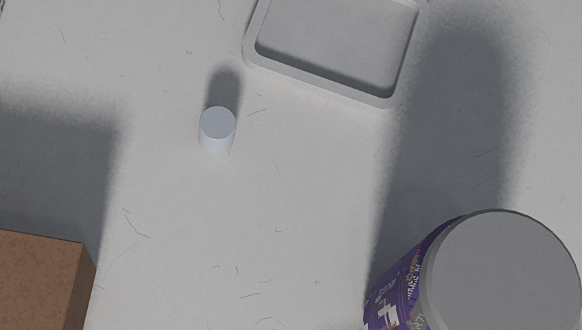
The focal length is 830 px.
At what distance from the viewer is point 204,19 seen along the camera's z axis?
49.2 centimetres

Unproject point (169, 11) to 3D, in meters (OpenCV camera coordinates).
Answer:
(-0.072, -0.091, 0.491)

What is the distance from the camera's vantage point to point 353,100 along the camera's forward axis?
0.476m

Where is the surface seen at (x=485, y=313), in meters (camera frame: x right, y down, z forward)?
(0.078, 0.060, 0.333)

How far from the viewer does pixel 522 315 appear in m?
0.335

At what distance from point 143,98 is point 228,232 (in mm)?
92

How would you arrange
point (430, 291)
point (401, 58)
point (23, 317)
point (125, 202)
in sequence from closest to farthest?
1. point (430, 291)
2. point (23, 317)
3. point (125, 202)
4. point (401, 58)

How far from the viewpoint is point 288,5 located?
0.499 m

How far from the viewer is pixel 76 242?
0.377 metres

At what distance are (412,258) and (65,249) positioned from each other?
0.156m

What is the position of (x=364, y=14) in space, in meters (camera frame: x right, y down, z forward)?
(0.045, -0.092, 0.503)

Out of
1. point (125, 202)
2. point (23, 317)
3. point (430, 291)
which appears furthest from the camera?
point (125, 202)

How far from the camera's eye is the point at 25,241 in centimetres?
37.4

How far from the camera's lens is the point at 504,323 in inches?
13.09

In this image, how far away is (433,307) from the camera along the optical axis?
0.332 metres

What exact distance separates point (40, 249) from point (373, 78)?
8.61 inches

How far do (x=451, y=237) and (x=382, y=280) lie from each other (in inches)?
3.34

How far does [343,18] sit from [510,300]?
0.740 feet

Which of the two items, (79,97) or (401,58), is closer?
(79,97)

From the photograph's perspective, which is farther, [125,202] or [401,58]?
[401,58]

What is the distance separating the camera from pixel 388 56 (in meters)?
0.496

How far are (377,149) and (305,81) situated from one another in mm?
58
